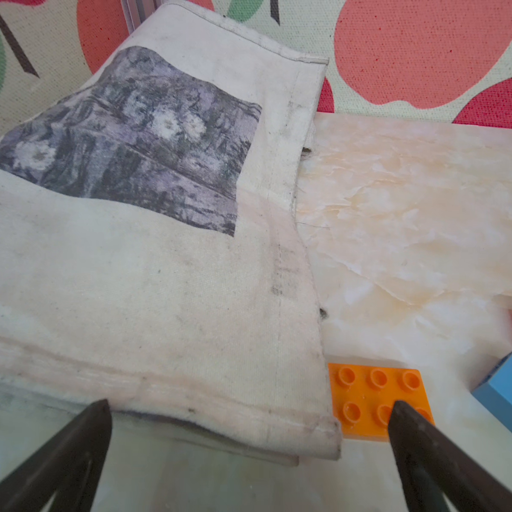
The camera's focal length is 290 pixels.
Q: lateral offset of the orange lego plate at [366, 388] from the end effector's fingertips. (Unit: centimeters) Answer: right: 6 centimeters
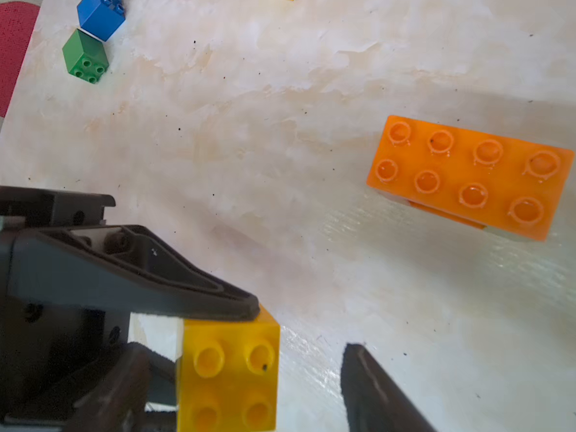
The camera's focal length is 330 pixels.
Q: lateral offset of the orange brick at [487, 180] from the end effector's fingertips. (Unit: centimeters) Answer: right: 9 centimeters
